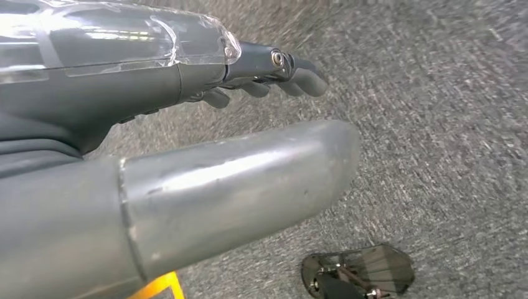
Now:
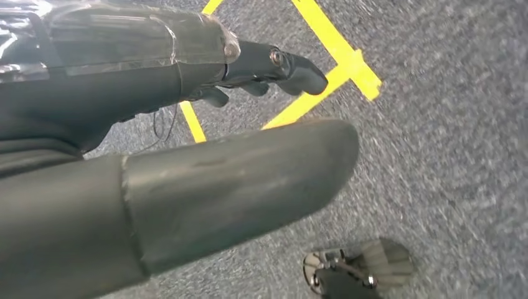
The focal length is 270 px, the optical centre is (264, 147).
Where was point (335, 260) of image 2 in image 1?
[336, 265]
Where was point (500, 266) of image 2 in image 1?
[499, 278]
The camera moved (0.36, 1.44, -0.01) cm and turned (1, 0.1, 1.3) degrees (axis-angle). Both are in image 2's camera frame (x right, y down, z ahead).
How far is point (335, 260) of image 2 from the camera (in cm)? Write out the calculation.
In image 1: (336, 265)
Lens distortion: small
Corrected for the turn = (336, 265) rotated by (-1, -0.1, -1.3) degrees = (339, 269)
Shift in y = 269 - 260 = 9 px, too small to triangulate
Depth by eye ≈ 41.3 cm
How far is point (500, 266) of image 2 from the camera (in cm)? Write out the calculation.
In image 1: (499, 278)
Lens distortion: small
Corrected for the turn = (499, 278) rotated by (-1, -0.1, -1.3) degrees = (503, 278)
Shift in y = 278 - 266 = 12 px
Pixels from centre = 278 - 147 = 131 px
Depth = (focal length * move down - pixels from centre * move ahead) / shift = (270 * 1.44 - 131 * (-0.01)) / 12 = (388.8 - (-1.31)) / 12 = 390.11 / 12 = 32.5 cm
